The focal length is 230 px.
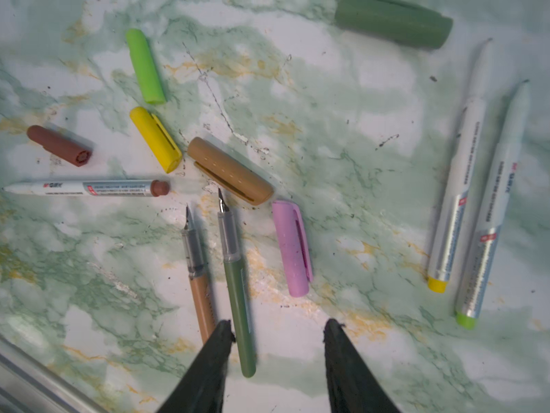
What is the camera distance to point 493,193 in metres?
0.12

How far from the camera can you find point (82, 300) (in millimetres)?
182

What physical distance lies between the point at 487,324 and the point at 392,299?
58 millimetres

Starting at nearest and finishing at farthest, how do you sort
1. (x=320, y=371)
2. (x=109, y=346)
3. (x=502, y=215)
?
(x=502, y=215)
(x=320, y=371)
(x=109, y=346)

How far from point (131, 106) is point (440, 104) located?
191 millimetres

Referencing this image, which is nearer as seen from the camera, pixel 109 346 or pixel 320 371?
pixel 320 371

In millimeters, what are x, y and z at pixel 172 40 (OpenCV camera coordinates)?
(-65, -99, 143)

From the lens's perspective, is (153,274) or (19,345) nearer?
(153,274)

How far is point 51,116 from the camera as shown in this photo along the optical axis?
163mm

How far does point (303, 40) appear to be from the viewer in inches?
5.21

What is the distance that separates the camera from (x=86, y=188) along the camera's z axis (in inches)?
6.14

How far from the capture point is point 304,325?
6.25 inches

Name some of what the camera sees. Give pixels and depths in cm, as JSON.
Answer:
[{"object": "dark green cap", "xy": [392, 23], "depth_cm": 11.7}, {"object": "pink cap", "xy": [292, 249], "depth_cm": 14.1}, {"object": "tabletop", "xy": [355, 107], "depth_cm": 13.4}]

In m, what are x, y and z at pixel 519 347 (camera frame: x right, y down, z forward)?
(0.149, 0.081, 0.141)

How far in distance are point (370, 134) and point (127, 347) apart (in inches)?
8.98

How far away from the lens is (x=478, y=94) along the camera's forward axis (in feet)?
0.39

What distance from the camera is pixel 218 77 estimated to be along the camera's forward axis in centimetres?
14.2

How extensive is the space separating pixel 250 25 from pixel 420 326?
0.668ft
